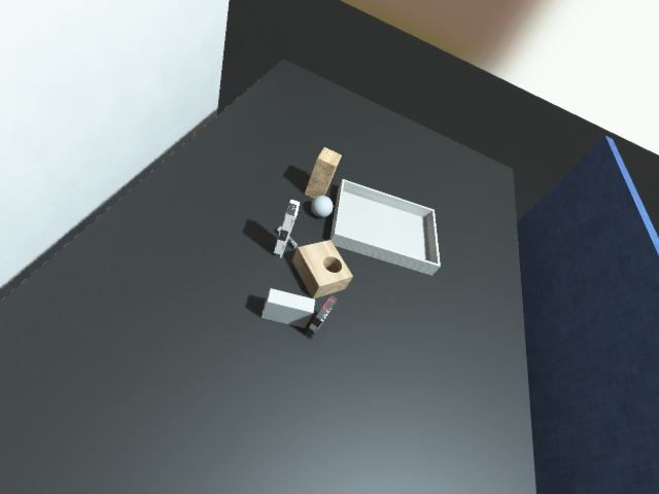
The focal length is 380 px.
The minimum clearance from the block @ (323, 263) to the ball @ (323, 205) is 7.2 cm.
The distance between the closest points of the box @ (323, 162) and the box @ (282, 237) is 13.5 cm.
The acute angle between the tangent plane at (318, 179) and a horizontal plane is 90 deg.
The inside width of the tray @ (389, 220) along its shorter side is 14.3 cm.
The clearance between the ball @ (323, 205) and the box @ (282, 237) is 8.6 cm.
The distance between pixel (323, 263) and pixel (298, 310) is 11.9 cm.
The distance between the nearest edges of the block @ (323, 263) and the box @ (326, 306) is 2.6 cm.
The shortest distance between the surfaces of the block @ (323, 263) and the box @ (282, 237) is 1.8 cm.
